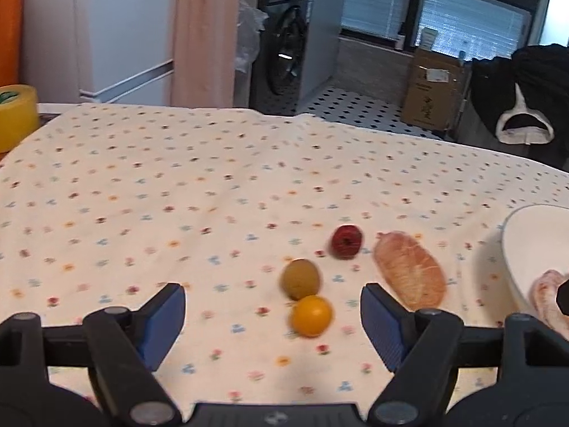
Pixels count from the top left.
Need the closer of the orange near x=311, y=317 and the white plate near x=541, y=237 to the camera. Answer in a sentence. Of the two, the orange near x=311, y=317 and the white plate near x=541, y=237, the one nearest the camera is the orange.
How wide is the orange near x=311, y=317 from the gripper's point of view? Answer in a sentence. To grasp the orange near x=311, y=317, the gripper must open about 2.6 centimetres.
Need the closer of the red fruit near x=345, y=242 and the small yellow fruit near x=299, y=282 to the camera. Answer in a sentence. Between the red fruit near x=345, y=242 and the small yellow fruit near x=299, y=282, the one more in the foreground is the small yellow fruit.
